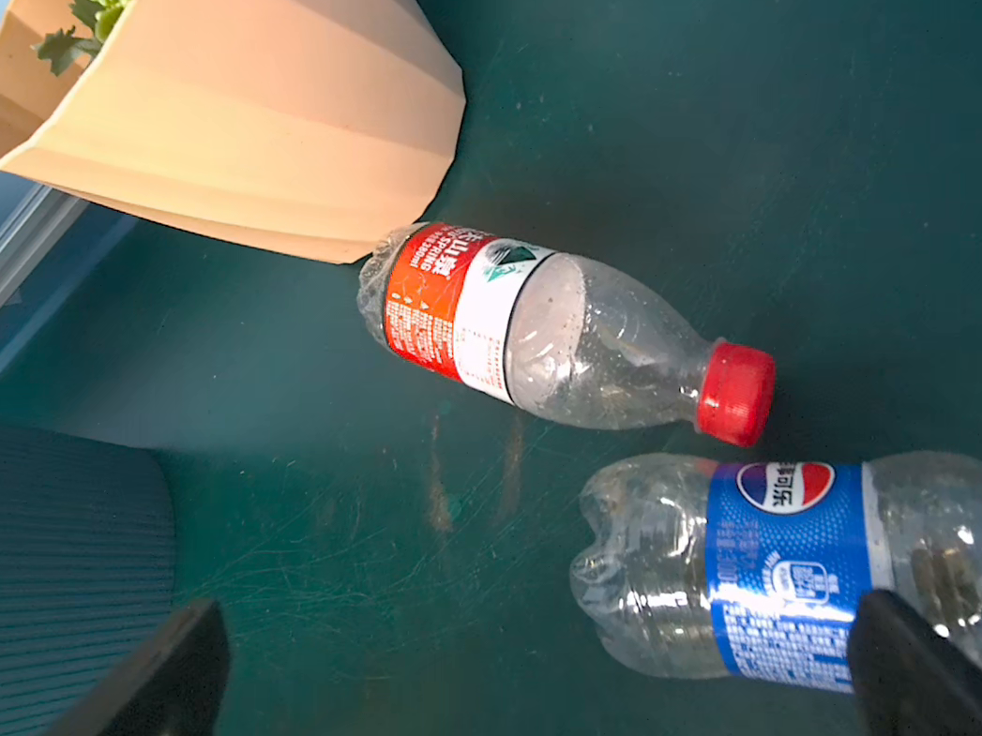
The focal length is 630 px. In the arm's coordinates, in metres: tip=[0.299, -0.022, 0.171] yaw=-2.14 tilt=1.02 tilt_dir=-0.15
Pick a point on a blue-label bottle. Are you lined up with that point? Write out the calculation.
Blue-label bottle: at (778, 572)
Where the gripper would land, going straight down: (713, 612)
Error right in the image ≈ 0.018 m
Error up in the image ≈ 0.009 m
Image right, in the arm's axes = (cos(yaw), sin(yaw)) = (cos(-2.14), sin(-2.14)) = (-0.539, -0.842)
Image up, in the arm's axes = (-sin(yaw), cos(yaw)) = (0.842, -0.539)
Move = error right × image right + error up × image up = 0.018 × (-0.539, -0.842) + 0.009 × (0.842, -0.539) = (-0.002, -0.020) m
Goal = tip + move = (0.299, -0.022) + (-0.002, -0.020) = (0.297, -0.042) m
Length of the move = √((-0.002)² + (-0.020)²) = 0.02010 m
Lined up (within 0.02 m)? 0.02010 ≥ 0.02, so no
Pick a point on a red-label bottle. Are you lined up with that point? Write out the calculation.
Red-label bottle: at (535, 337)
Where the gripper would land, going straight down: (713, 612)
Error right in the image ≈ -0.055 m
Error up in the image ≈ 0.085 m
Image right, in the arm's axes = (cos(yaw), sin(yaw)) = (cos(-2.14), sin(-2.14)) = (-0.539, -0.842)
Image up, in the arm's axes = (-sin(yaw), cos(yaw)) = (0.842, -0.539)
Move = error right × image right + error up × image up = -0.055 × (-0.539, -0.842) + 0.085 × (0.842, -0.539) = (0.101, 0.000) m
Goal = tip + move = (0.299, -0.022) + (0.101, 0.000) = (0.400, -0.022) m
Length of the move = √(0.101² + 0.000²) = 0.101 m
Lined up (within 0.02 m)? 0.101 ≥ 0.02, so no
